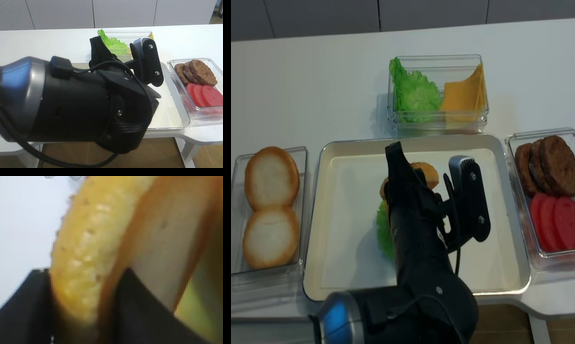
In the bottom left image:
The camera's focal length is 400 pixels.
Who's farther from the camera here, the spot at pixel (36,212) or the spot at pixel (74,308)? Of the two, the spot at pixel (36,212) and the spot at pixel (74,308), the farther is the spot at pixel (36,212).
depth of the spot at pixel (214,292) The camera sees the spot at pixel (214,292) at a depth of 175 millimeters.
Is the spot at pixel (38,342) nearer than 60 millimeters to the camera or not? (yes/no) no
